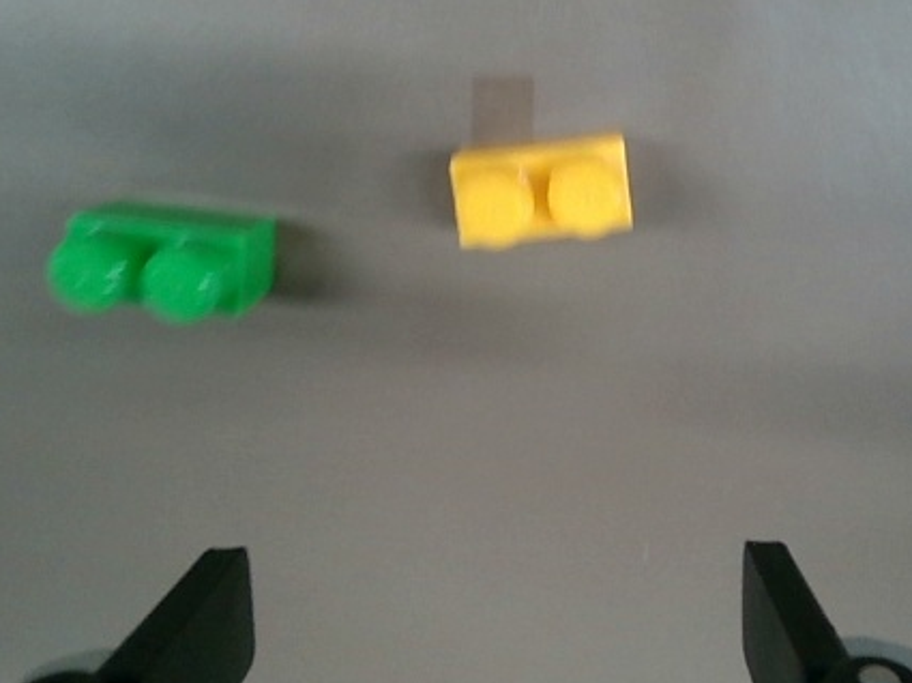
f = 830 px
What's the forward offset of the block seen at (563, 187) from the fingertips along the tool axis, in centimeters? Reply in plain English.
The axial distance from the jaws to the block seen at (563, 187) is 14.4 cm.

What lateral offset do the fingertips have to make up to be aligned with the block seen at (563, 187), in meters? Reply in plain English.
The lateral move that lines the hand up with the block seen at (563, 187) is 0.013 m to the right.

